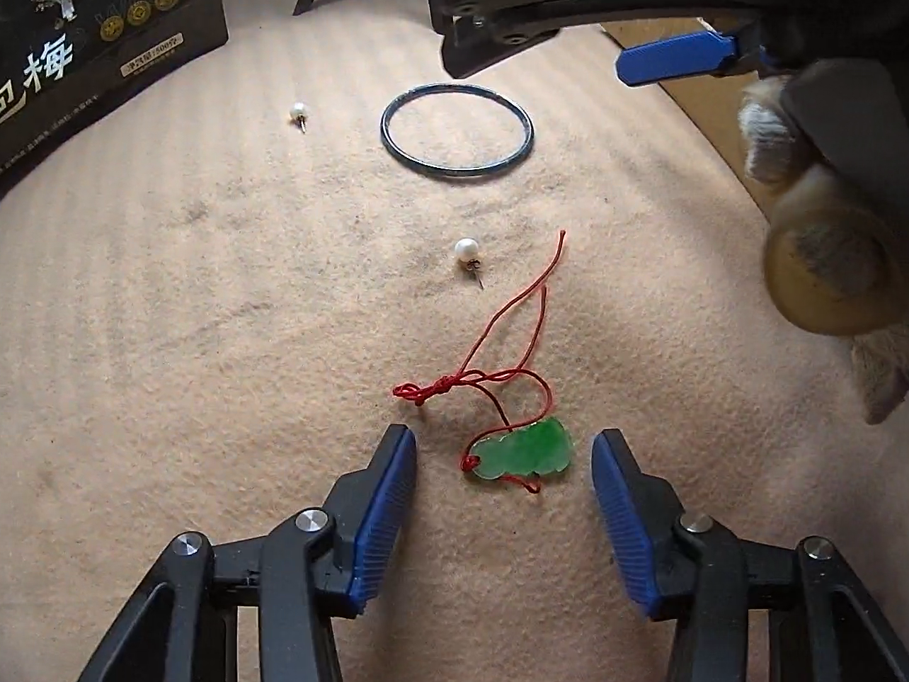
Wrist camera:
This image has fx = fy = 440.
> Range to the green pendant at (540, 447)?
12.9 centimeters from the camera.
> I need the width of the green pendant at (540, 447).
About 1.5 centimeters, judging by the image.
